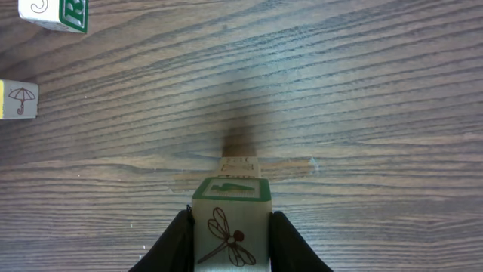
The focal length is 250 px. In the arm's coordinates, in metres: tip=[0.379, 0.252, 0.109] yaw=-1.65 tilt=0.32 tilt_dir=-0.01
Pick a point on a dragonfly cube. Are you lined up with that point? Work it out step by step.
Dragonfly cube: at (232, 199)
Going straight down, the gripper lands at: (238, 225)
Offset right in the picture ~ -0.002 m
Offset up in the picture ~ 0.014 m
Picture right, in the arm's axes = (cos(yaw), sin(yaw)) = (cos(-1.65), sin(-1.65)) = (-0.079, -0.997)
Picture up, in the arm's axes = (-sin(yaw), cos(yaw)) = (0.997, -0.079)
Move = offset right * picture right + offset up * picture up = -0.002 * (-0.079, -0.997) + 0.014 * (0.997, -0.079) = (0.014, 0.001) m
Target = tip + move = (0.379, 0.252) + (0.014, 0.001) = (0.393, 0.253) m
Length of the move = sqrt(0.014**2 + 0.001**2) = 0.014 m
Lined up (within 0.02 m)? 0.014 < 0.02, so yes
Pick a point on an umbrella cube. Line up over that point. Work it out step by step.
Umbrella cube: at (19, 93)
Going straight down, the gripper lands at: (238, 225)
Offset right in the picture ~ -0.179 m
Offset up in the picture ~ 0.058 m
Picture right, in the arm's axes = (cos(yaw), sin(yaw)) = (cos(-1.65), sin(-1.65)) = (-0.079, -0.997)
Picture up, in the arm's axes = (-sin(yaw), cos(yaw)) = (0.997, -0.079)
Move = offset right * picture right + offset up * picture up = -0.179 * (-0.079, -0.997) + 0.058 * (0.997, -0.079) = (0.072, 0.174) m
Target = tip + move = (0.379, 0.252) + (0.072, 0.174) = (0.451, 0.426) m
Length of the move = sqrt(0.072**2 + 0.174**2) = 0.188 m
Already lined up (within 0.02 m)? 0.188 >= 0.02, so no
